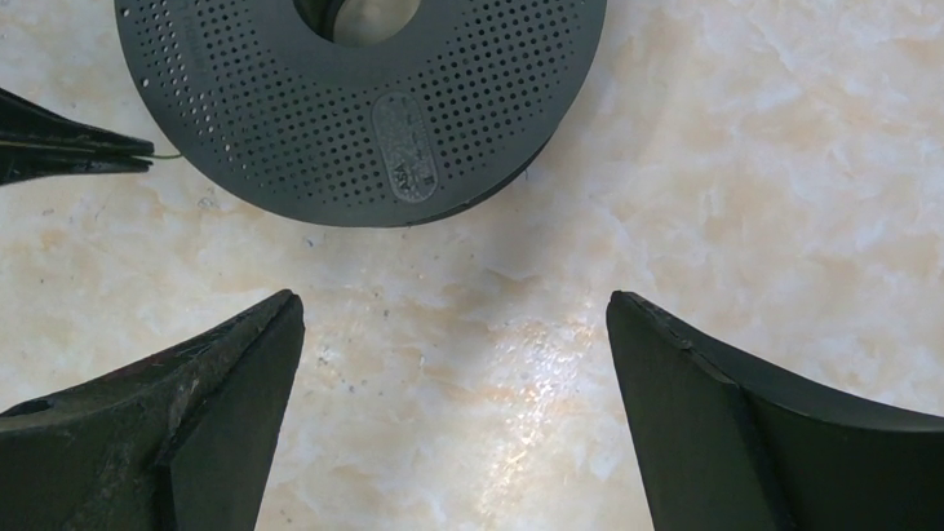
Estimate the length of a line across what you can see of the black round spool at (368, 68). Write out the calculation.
True size ≈ 18.5 cm
Endpoints: (129, 68), (588, 68)
Size in pixels = 588 - 129 = 459 px
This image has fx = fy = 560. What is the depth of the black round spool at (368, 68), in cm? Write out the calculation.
Distance = focal length * true size / size in pixels = 560 * 18.5 / 459 = 22.6 cm
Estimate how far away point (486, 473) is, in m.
0.284
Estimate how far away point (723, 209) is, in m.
0.281
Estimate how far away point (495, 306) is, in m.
0.285
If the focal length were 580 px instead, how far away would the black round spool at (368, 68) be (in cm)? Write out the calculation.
Distance = focal length * true size / size in pixels = 580 * 18.5 / 459 = 23.4 cm
